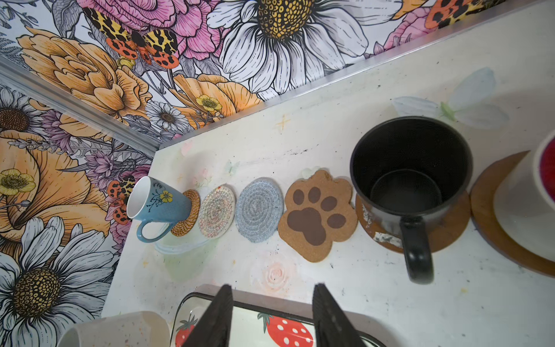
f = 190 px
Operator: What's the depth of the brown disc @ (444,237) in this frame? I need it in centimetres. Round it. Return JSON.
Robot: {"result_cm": 20}
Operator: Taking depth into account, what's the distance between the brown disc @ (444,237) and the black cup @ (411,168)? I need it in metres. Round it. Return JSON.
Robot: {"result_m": 0.07}
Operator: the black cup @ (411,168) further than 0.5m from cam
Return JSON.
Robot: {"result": false}
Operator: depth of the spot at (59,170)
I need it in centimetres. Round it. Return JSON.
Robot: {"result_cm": 53}
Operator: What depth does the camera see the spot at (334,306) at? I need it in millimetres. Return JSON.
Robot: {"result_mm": 77}
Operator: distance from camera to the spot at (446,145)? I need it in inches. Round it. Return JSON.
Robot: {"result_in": 6}
